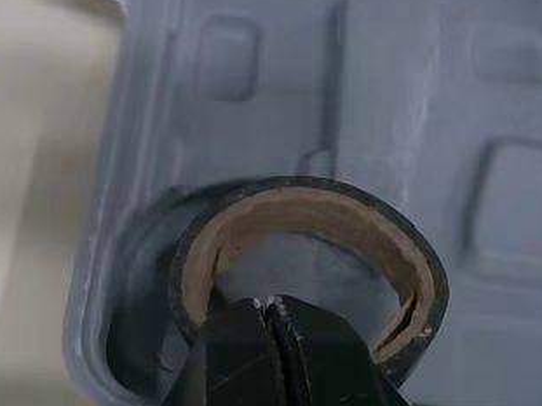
Input: Please report the distance between the lens and the tape roll near x=314, y=199.
Output: around 0.119 metres
Input: Is the point at x=415, y=114 nearer the camera than the point at x=399, y=298, or is it the reverse?
Output: the point at x=399, y=298
Input: quick check: the point at x=81, y=251 or the point at x=295, y=35 closer to cam?
Output: the point at x=81, y=251
Input: Estimate the camera's range to the point at x=105, y=180.
Output: around 0.120 metres
Input: What's the length of the vector from the tape roll near x=314, y=199 to the point at x=399, y=298?
Output: around 0.022 metres
